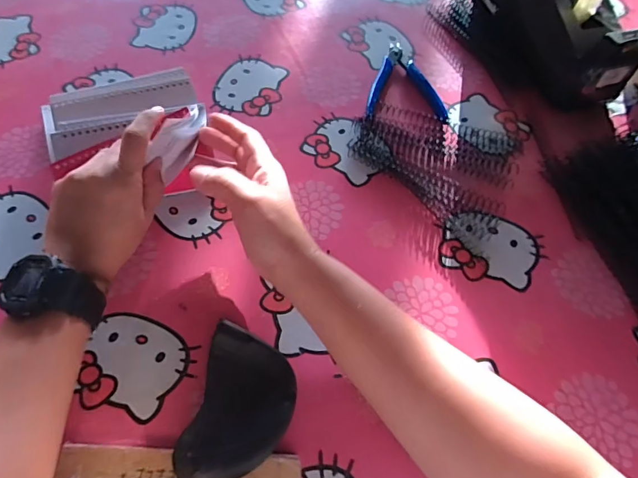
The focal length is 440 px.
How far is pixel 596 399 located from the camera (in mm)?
371

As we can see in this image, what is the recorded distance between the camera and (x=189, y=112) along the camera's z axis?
1.286 feet

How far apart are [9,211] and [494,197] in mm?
444

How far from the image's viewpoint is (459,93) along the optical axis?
50.0cm

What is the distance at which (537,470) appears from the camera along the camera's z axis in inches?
10.71

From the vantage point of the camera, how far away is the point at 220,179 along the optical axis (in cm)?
30.6

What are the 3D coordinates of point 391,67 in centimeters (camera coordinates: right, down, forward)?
(8.2, -19.6, 49.3)

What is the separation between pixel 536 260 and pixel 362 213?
0.526 ft

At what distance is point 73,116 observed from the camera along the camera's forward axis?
1.237ft

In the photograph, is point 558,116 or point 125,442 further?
point 558,116

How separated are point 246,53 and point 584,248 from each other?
398 millimetres

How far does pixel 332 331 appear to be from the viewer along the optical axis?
1.031ft

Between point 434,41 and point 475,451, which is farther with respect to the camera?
point 434,41

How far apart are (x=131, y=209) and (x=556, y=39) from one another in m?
0.462

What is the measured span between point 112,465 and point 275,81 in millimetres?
381

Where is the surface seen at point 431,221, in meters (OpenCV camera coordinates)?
(0.103, -0.018, 0.421)

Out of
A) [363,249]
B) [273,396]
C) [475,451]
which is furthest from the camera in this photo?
[363,249]

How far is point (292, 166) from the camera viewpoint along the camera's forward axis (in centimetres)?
42.8

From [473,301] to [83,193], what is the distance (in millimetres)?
323

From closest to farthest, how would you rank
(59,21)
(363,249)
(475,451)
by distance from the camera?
(475,451) → (363,249) → (59,21)

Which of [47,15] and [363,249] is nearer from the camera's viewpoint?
[363,249]

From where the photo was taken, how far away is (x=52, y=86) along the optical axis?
1.432 feet

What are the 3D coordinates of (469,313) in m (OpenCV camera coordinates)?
(0.124, 0.060, 0.387)
